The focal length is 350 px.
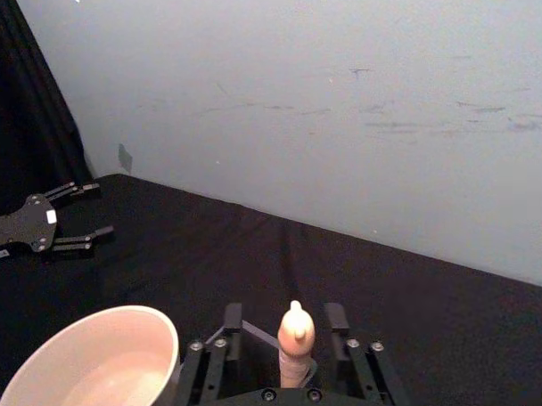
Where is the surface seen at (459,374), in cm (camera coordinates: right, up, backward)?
(16.0, -14.6, -29.5)

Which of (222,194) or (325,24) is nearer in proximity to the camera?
(325,24)

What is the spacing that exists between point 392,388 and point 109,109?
0.817m

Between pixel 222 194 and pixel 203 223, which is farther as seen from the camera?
pixel 222 194

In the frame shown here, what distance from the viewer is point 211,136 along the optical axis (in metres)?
0.594

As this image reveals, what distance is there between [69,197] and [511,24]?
1.567 ft

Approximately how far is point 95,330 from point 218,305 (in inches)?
5.33

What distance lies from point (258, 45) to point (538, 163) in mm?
336

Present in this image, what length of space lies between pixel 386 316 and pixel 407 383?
7.4 centimetres

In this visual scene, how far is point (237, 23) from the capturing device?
0.454m

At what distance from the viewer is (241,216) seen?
0.584 metres

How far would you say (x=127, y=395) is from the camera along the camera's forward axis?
1.006 ft

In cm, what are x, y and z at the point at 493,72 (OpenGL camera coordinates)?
(19.5, 11.5, -30.8)

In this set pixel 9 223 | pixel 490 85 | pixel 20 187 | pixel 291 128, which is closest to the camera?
pixel 490 85

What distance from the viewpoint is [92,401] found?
302 millimetres

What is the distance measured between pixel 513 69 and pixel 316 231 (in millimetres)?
294

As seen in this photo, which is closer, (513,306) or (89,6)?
(513,306)

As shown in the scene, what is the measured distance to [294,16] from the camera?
40.1 cm

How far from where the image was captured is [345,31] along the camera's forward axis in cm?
37.2

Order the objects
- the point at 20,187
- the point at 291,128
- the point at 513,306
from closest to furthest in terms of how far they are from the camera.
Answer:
1. the point at 513,306
2. the point at 291,128
3. the point at 20,187

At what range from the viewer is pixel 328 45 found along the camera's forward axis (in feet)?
1.284

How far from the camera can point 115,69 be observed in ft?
2.238

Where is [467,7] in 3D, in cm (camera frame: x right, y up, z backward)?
(16.7, 16.7, -29.8)
